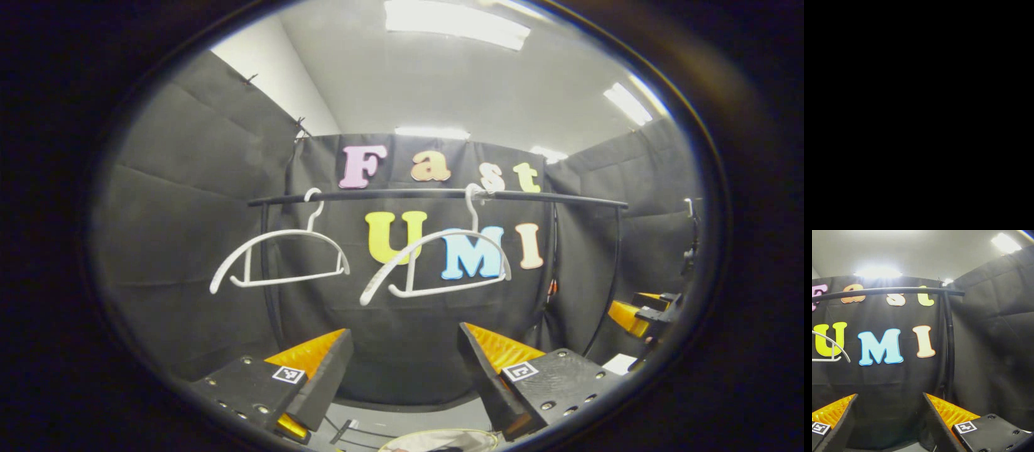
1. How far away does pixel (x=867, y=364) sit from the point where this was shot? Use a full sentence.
The distance between the camera and pixel (x=867, y=364) comes out to 0.88 m.
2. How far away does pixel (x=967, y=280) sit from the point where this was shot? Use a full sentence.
The distance between the camera and pixel (x=967, y=280) comes out to 0.90 m.
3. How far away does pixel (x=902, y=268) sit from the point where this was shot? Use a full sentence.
The distance between the camera and pixel (x=902, y=268) comes out to 2.21 m.
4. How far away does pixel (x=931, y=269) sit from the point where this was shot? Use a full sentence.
The distance between the camera and pixel (x=931, y=269) comes out to 2.37 m.
